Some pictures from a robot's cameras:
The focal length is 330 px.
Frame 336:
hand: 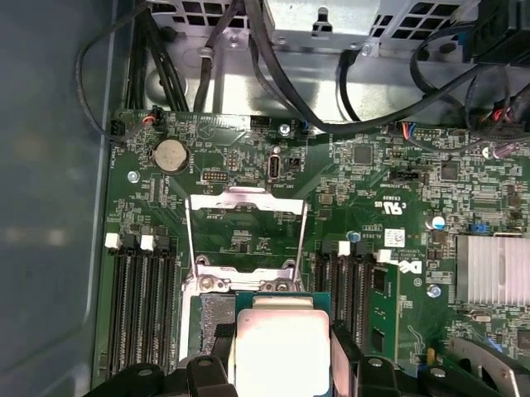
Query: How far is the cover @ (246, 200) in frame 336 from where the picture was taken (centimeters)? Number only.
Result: 20.7
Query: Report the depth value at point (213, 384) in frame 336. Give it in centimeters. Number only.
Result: 8.9
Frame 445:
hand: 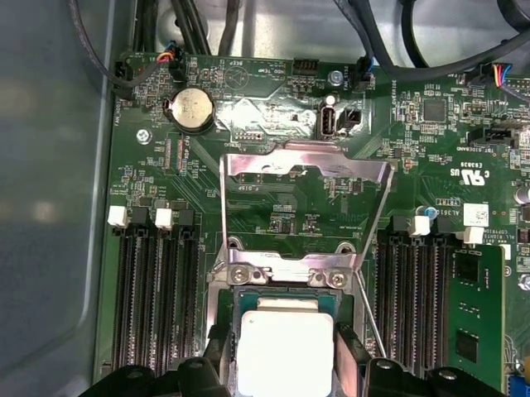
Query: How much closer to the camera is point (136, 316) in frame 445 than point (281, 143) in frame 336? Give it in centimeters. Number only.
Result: 5.8
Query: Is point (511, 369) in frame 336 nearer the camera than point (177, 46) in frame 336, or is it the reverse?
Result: point (511, 369) in frame 336
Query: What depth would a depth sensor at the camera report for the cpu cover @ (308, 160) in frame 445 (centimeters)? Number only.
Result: 16.0
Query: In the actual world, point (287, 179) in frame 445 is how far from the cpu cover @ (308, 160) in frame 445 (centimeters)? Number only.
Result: 1.4
